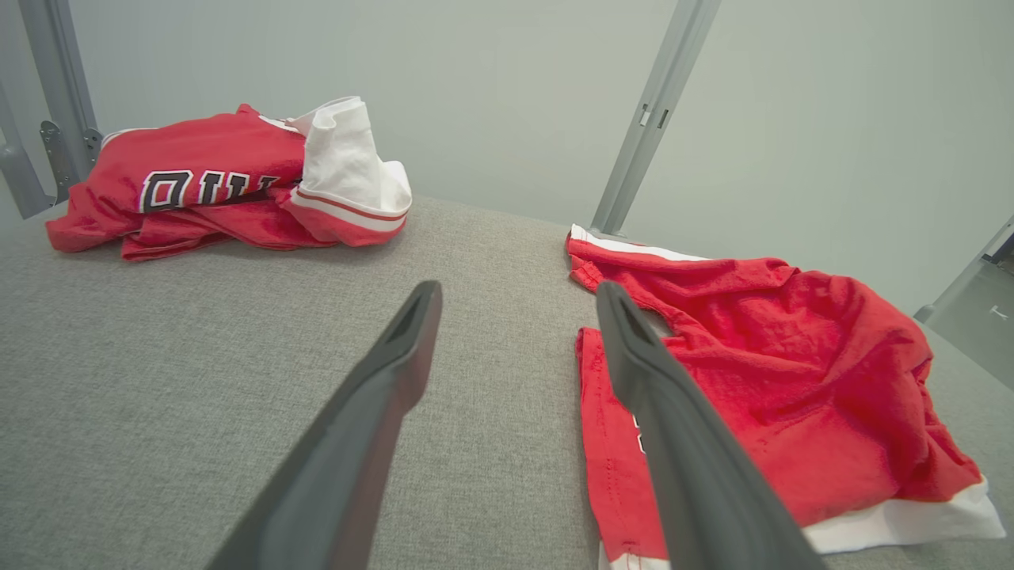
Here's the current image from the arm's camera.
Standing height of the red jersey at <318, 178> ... 4.2 inches.
